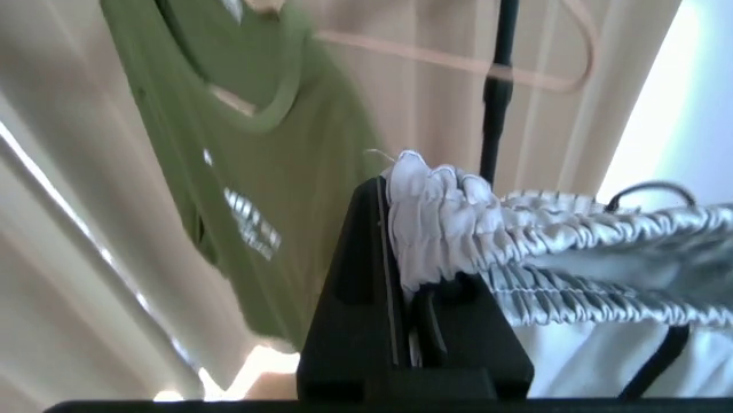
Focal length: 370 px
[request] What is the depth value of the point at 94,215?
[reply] Approx. 51.7 cm.
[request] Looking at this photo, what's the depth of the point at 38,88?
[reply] Approx. 41.6 cm.
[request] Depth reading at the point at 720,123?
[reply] Approx. 85.7 cm.
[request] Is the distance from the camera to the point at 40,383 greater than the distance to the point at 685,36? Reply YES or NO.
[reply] NO.
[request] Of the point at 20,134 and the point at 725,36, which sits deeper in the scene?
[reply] The point at 725,36.
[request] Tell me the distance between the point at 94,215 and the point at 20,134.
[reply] Approx. 13.7 cm.
